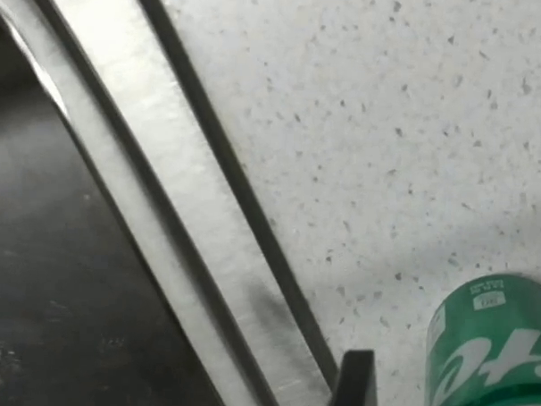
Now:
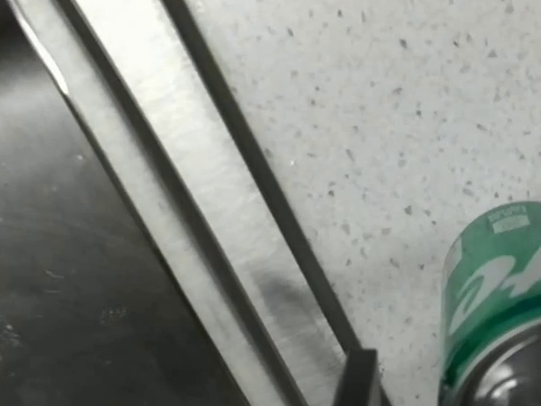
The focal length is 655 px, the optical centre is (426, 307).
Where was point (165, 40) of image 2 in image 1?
[182, 121]
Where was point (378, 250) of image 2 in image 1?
[367, 309]
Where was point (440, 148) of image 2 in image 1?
[426, 222]
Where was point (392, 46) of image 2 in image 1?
[386, 131]
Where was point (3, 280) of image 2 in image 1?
[7, 308]
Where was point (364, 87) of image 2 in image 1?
[360, 166]
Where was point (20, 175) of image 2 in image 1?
[29, 211]
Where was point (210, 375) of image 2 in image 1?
[202, 402]
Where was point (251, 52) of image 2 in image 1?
[259, 132]
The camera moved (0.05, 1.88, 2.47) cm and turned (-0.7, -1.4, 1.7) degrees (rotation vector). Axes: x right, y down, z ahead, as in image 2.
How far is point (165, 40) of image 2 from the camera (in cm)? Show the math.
Same point in image 1: (182, 121)
Lens distortion: small
Without the rotation = (182, 121) rotated by (0.7, 1.4, -1.7) degrees = (194, 121)
Disparity in y = 121 - 40 = 81 px
Pixels from centre = 121 - 307 = -186 px
Depth = (focal length * move down - pixels from centre * move ahead) / disparity = (655 * 1.88 - (-186) * 2.47) / 81 = (1231.4 - (-459.42)) / 81 = 1690.82 / 81 = 20.9 cm
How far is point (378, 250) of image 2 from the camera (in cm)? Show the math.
Same point in image 1: (367, 309)
Lens distortion: small
Without the rotation = (367, 309) rotated by (0.7, 1.4, -1.7) degrees = (383, 303)
Disparity in y = 303 - 250 = 53 px
Pixels from centre = 303 - 307 = -4 px
Depth = (focal length * move down - pixels from centre * move ahead) / disparity = (655 * 1.88 - (-4) * 2.47) / 53 = (1231.4 - (-9.88)) / 53 = 1241.28 / 53 = 23.4 cm
